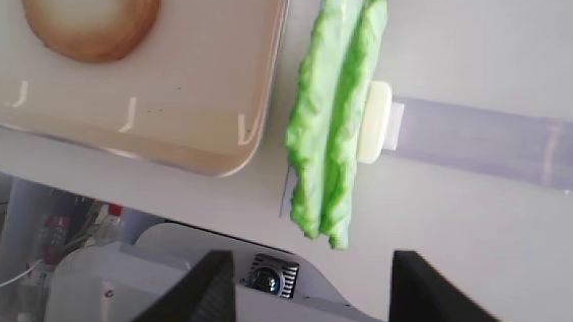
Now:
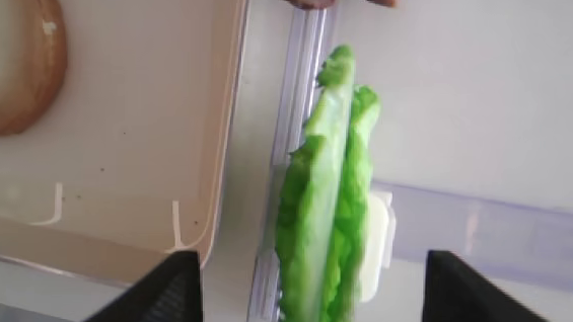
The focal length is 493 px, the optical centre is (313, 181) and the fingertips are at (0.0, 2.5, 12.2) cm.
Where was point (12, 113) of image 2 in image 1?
[117, 39]
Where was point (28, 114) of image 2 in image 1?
[129, 41]
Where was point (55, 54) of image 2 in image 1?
out of view
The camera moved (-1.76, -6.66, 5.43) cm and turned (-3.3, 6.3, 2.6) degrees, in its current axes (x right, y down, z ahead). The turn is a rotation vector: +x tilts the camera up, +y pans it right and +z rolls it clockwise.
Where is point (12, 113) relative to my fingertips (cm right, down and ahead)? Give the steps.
Same point in image 1: (117, 39)
Lens distortion: small
Corrected for the turn = (117, 39) rotated by (3.3, -6.3, -2.6) degrees = (39, 10)
Disparity in y = 10 - 113 = -103 px
Pixels from centre = 10 - 181 = -171 px
Depth = (focal length * move down - pixels from centre * move ahead) / disparity = (493 * (-6.66) - (-171) * 5.43) / (-103) = (-3283.38 - (-928.53)) / (-103) = -2354.85 / (-103) = 22.9 cm
Right of the camera: about -13.8 cm
Down from the camera: about -3.1 cm
Offset = (right, down, depth) - fingertips = (-13.8, -3.1, 22.9) - (0.0, 2.5, 12.2) = (-13.8, -5.6, 10.7) cm
Between the fingers? no
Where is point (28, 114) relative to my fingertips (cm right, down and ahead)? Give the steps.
Same point in image 1: (129, 41)
Lens distortion: small
Corrected for the turn = (129, 41) rotated by (3.3, -6.3, -2.6) degrees = (53, 12)
Disparity in y = 12 - 114 = -102 px
Pixels from centre = 12 - 181 = -169 px
Depth = (focal length * move down - pixels from centre * move ahead) / disparity = (493 * (-6.66) - (-169) * 5.43) / (-102) = (-3283.38 - (-917.67)) / (-102) = -2365.71 / (-102) = 23.2 cm
Right of the camera: about -13.3 cm
Down from the camera: about -3.1 cm
Offset = (right, down, depth) - fingertips = (-13.3, -3.1, 23.2) - (0.0, 2.5, 12.2) = (-13.3, -5.6, 11.0) cm
Between the fingers? no
